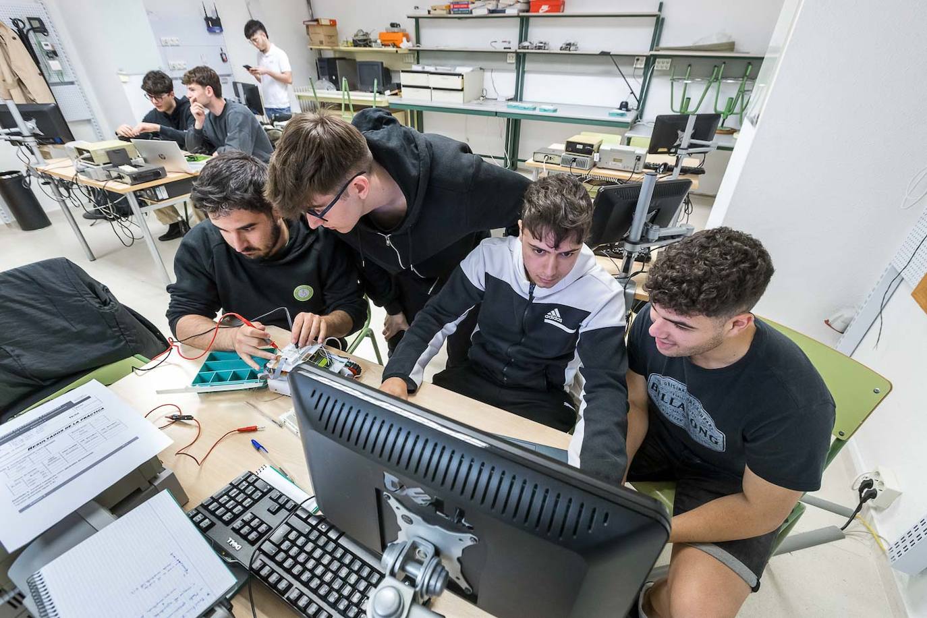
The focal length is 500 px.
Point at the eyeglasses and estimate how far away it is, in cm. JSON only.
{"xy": [334, 201], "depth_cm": 116.2}
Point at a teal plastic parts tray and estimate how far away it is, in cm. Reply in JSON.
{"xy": [227, 372], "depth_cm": 117.1}
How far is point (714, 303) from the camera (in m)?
0.947
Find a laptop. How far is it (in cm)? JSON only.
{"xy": [167, 156], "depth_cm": 267.0}
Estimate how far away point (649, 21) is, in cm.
397.3
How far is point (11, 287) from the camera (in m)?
1.264
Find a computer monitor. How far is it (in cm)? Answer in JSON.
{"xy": [625, 205], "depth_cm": 166.7}
